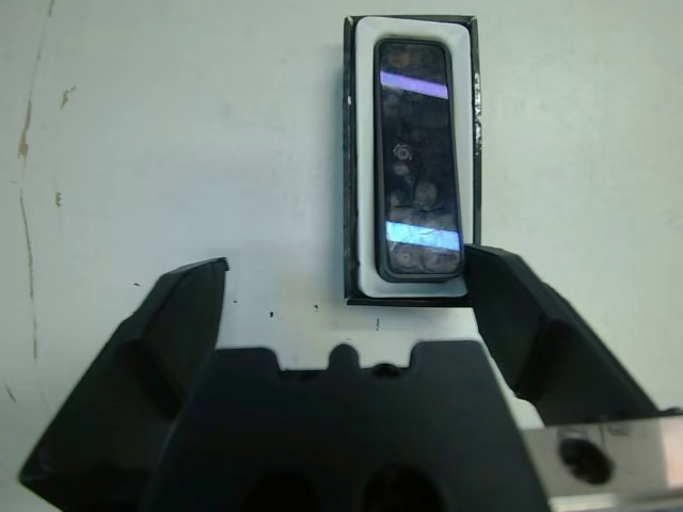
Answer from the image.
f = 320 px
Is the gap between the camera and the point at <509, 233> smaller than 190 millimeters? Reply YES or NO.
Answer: YES.
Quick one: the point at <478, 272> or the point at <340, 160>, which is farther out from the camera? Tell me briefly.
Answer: The point at <340, 160> lies farther out.
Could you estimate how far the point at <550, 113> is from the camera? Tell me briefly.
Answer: Maybe 130 millimeters.
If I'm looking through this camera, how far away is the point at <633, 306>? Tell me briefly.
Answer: It's roughly 129 millimeters from the lens.
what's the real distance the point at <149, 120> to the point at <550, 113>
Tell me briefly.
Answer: It comes to 175 millimeters.
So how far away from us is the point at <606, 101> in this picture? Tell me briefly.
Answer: Roughly 129 millimeters.
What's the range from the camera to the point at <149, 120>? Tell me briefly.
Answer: Around 144 millimeters.
